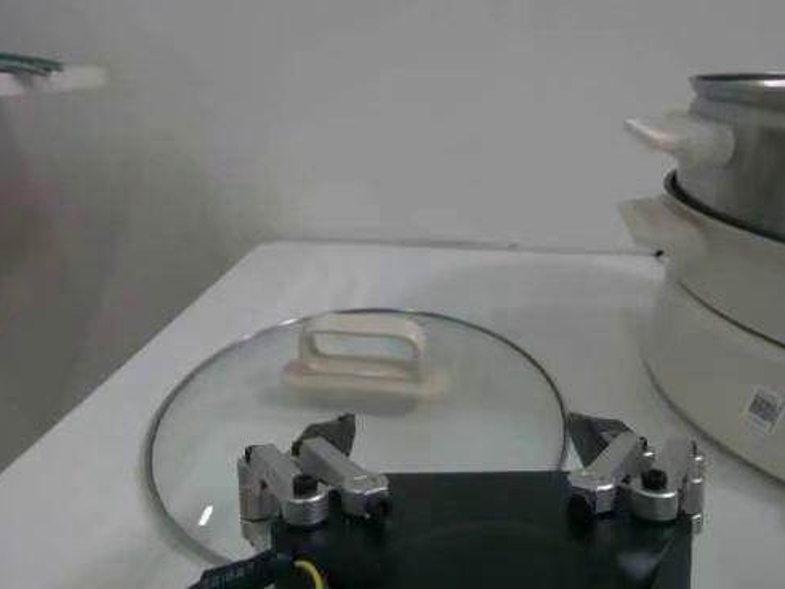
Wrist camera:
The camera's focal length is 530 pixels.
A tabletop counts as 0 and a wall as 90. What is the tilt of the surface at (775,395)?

89 degrees.

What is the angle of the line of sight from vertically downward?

64 degrees.

